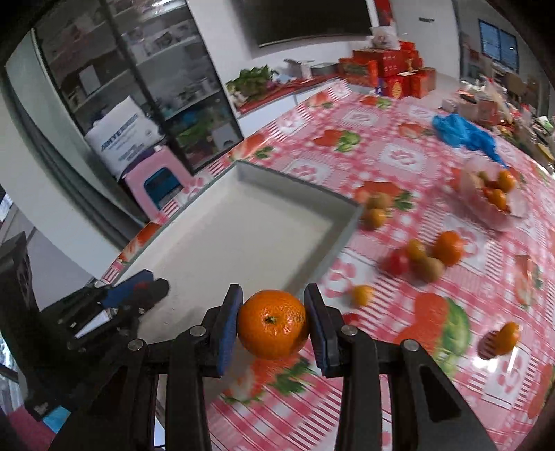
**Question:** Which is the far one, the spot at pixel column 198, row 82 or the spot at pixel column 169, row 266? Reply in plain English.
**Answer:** the spot at pixel column 198, row 82

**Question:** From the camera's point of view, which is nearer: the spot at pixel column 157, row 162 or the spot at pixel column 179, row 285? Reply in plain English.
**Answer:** The spot at pixel column 179, row 285 sits closer.

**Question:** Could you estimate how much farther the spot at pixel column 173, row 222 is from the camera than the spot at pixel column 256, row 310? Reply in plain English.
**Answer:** Estimated 19.2 cm.

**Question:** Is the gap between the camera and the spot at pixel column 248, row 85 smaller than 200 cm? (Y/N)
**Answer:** Y

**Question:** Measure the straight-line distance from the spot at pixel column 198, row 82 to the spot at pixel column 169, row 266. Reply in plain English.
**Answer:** About 137.8 cm.

